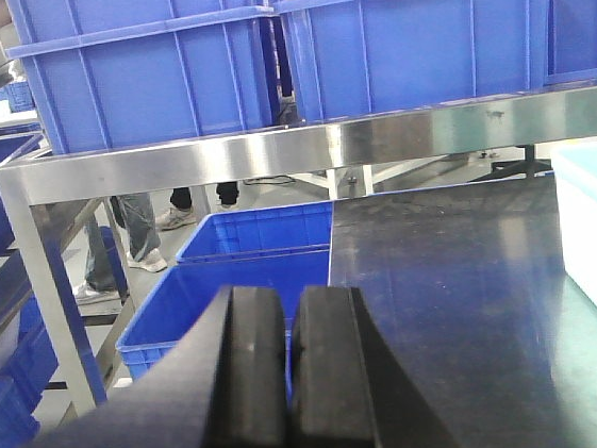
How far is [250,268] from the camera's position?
3.857 ft

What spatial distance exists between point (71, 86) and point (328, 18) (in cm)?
35.7

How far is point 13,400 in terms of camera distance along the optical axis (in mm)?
1153

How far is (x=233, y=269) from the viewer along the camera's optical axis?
3.855ft

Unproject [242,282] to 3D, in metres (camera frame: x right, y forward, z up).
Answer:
(-0.127, 1.186, -0.132)

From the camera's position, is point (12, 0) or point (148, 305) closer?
point (12, 0)

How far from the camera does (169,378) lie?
0.267 feet

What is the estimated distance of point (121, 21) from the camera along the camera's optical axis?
671 millimetres

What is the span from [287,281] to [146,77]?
618mm

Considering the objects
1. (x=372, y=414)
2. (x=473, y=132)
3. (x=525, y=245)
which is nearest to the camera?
(x=372, y=414)

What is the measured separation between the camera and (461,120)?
63.6 cm

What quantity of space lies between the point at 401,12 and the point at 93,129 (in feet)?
1.450

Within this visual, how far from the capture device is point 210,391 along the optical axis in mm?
77

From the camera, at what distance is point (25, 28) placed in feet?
2.217

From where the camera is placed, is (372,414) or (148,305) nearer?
(372,414)

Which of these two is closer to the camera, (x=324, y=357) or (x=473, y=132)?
(x=324, y=357)

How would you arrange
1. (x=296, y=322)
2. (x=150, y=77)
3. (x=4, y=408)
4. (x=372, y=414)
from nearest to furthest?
(x=372, y=414), (x=296, y=322), (x=150, y=77), (x=4, y=408)

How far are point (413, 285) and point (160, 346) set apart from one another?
1.828ft

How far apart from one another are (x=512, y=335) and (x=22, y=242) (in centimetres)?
64.7

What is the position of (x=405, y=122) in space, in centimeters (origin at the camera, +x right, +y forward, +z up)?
(12.9, 64.0, 12.2)

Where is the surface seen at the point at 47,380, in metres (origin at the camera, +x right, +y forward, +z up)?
(-0.630, 1.316, -0.392)

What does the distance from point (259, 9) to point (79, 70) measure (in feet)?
0.839

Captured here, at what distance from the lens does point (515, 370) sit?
349 millimetres
